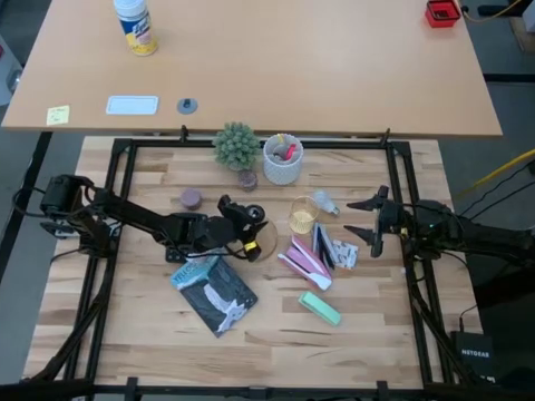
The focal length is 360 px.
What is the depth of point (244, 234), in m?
0.886
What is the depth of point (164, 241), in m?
0.794
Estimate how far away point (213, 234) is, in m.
0.763
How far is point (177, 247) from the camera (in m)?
0.814
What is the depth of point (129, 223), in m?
0.746
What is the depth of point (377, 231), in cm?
89.2
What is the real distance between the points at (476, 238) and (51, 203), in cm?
94.0
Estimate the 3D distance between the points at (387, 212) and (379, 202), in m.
0.077
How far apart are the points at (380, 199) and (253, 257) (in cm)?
35.6
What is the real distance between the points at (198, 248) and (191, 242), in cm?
4.7
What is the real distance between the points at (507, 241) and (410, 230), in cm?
23.1
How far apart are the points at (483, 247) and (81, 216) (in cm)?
95.9
